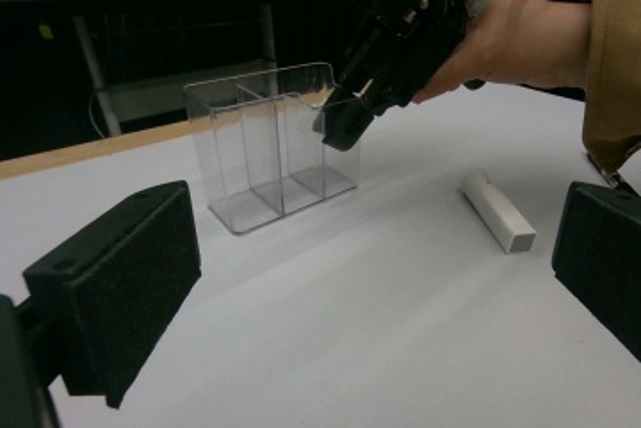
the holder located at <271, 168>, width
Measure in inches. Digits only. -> 3.8
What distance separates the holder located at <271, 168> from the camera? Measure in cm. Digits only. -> 29.4
